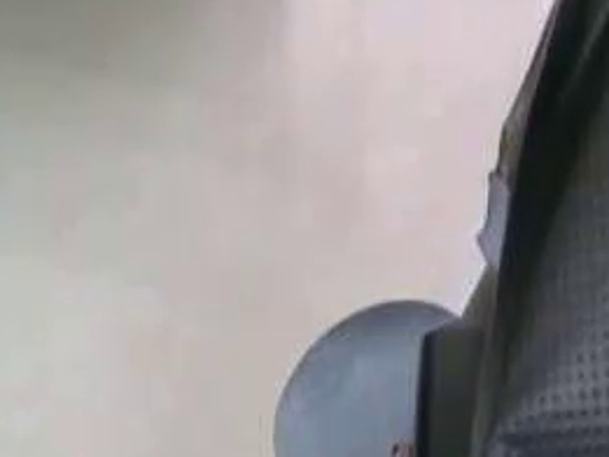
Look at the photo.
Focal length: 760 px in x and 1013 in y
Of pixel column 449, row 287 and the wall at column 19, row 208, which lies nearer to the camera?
The wall at column 19, row 208.
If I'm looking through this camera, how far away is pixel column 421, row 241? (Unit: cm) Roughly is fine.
55cm.
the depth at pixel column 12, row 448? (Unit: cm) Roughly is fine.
45cm.
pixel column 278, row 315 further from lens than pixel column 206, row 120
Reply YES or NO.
YES.
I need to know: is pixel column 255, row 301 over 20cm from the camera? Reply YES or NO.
YES.
